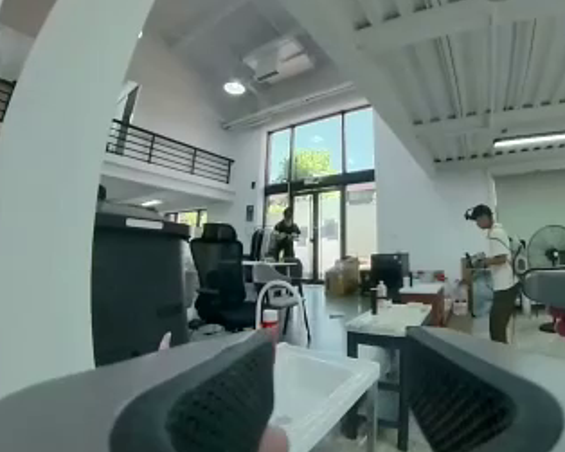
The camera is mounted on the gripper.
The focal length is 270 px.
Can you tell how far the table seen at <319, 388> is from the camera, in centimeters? 99.8 centimeters
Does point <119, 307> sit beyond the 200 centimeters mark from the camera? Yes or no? No
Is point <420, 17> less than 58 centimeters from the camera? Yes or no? No
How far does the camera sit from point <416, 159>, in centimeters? 381.7 centimeters
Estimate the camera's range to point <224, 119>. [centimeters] 748.2 centimeters
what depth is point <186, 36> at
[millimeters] 5325 millimeters
